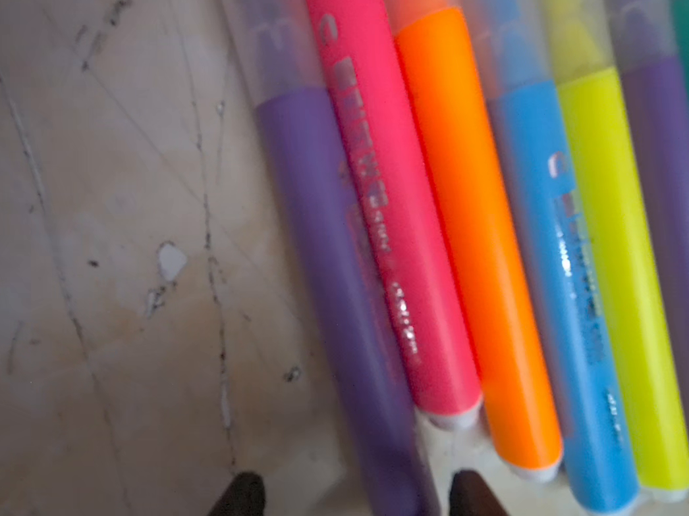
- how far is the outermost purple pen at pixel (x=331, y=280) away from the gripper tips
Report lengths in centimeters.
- Roughly 4 cm.
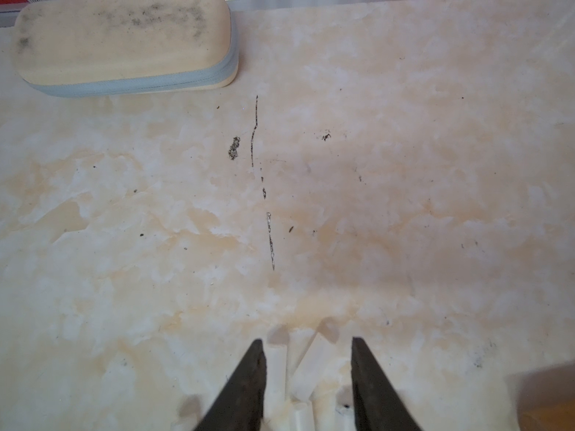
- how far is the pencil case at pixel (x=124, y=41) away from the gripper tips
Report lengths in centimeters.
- Roughly 25 cm.
